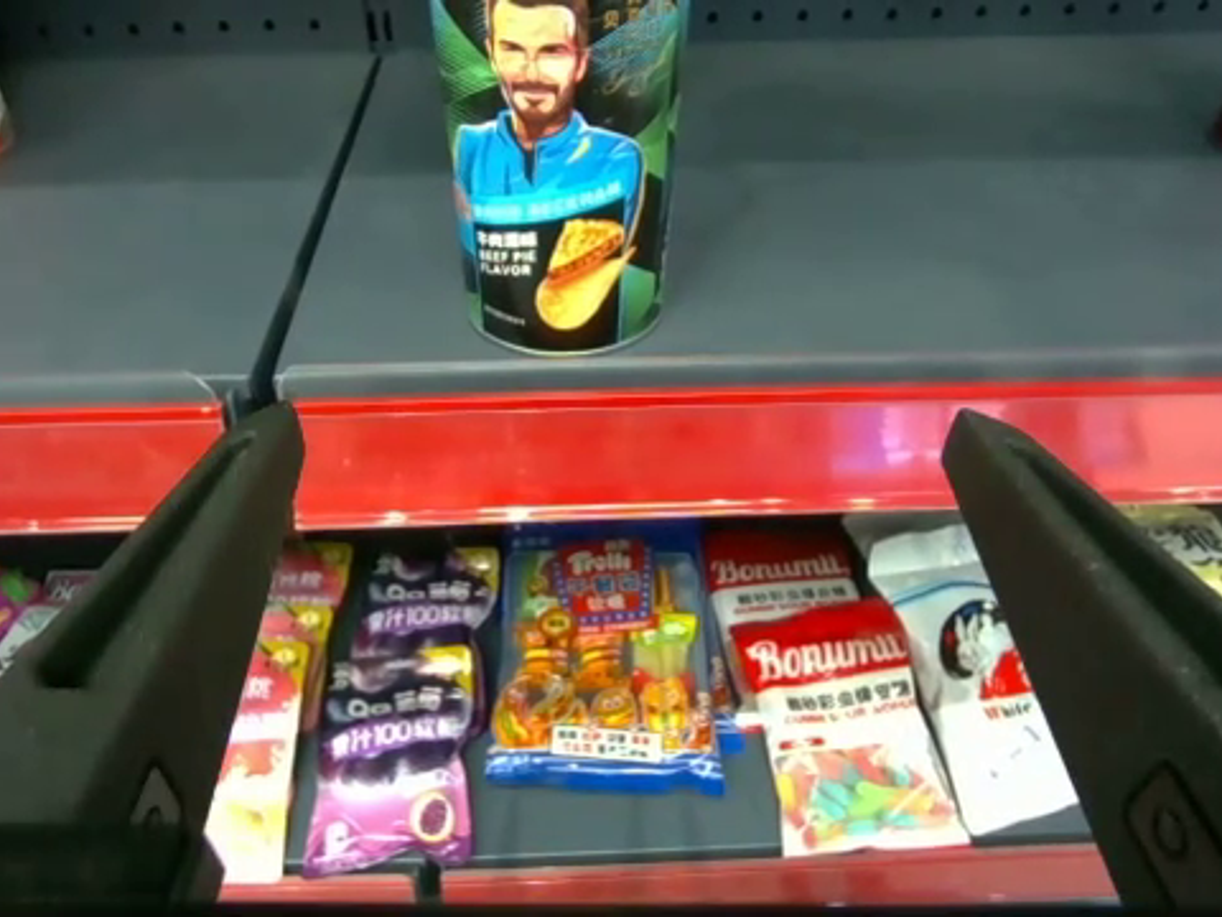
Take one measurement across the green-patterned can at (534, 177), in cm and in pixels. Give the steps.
Actual span: about 5.5 cm
Endpoints: (456, 177), (668, 177)
Apparent span = 668 - 456 = 212 px
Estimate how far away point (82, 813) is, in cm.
6.5
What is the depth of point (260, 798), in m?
0.54
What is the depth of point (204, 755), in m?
0.09
